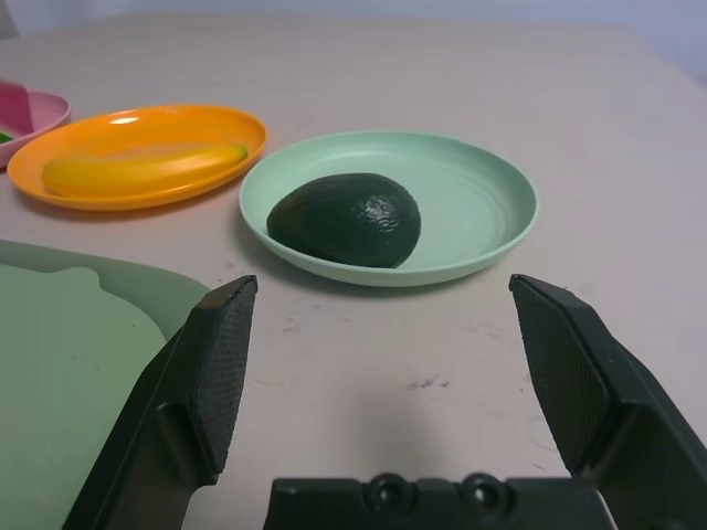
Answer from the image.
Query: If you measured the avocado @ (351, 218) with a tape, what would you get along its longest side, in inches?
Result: 3.3 inches
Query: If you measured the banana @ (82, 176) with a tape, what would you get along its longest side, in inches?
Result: 5.4 inches
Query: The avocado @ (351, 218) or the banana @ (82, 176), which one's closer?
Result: the avocado
